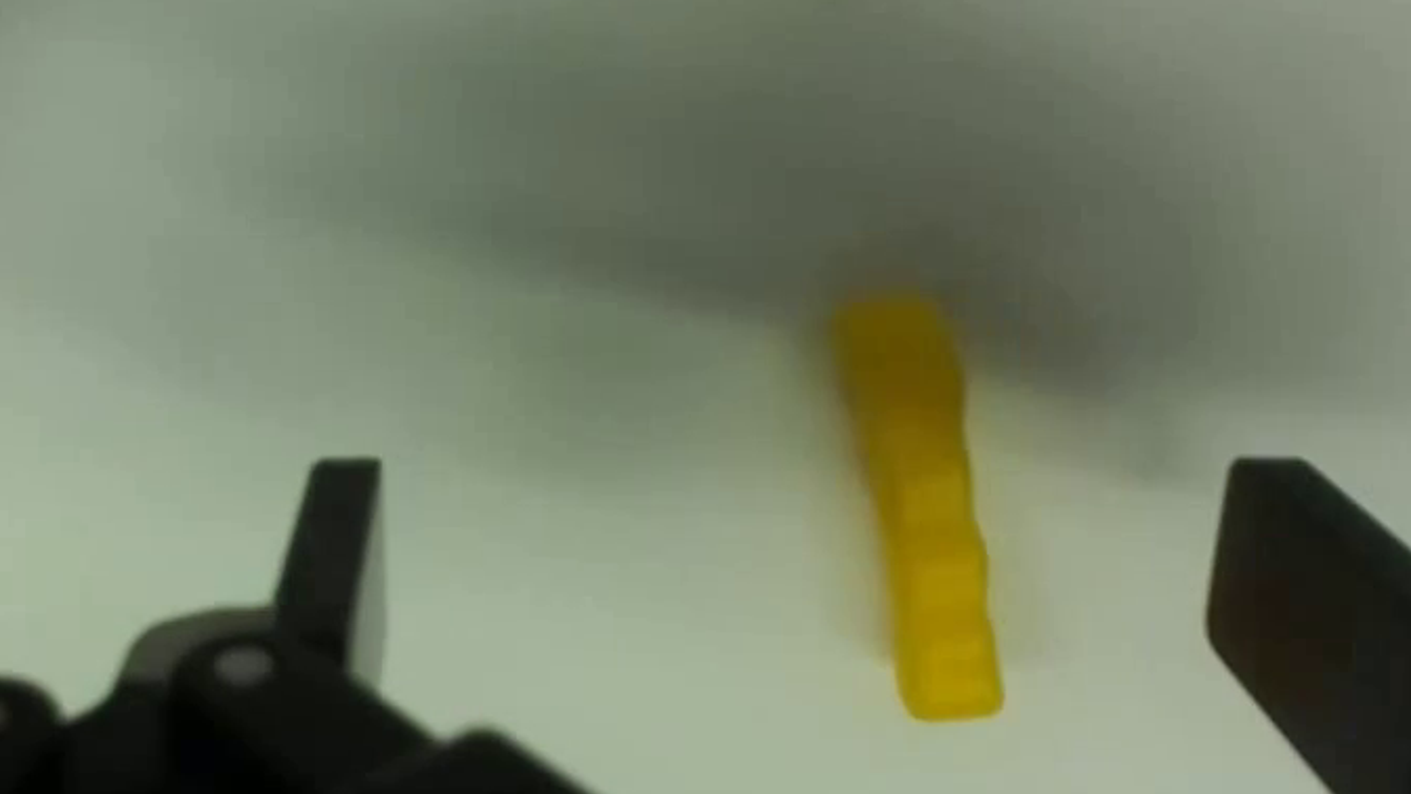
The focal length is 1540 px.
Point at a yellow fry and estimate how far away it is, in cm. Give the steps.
Location: (922, 509)
Opposite edges: (884, 295), (967, 720)
Size in pixels = √((967 - 884)² + (720 - 295)²) = 433 px
Actual size ≈ 5.2 cm
Depth = focal length · actual size / size in pixels = 1540 · 5.2 / 433 = 18.5 cm
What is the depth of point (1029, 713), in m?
0.190
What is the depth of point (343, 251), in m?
0.176
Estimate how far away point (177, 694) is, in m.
0.113
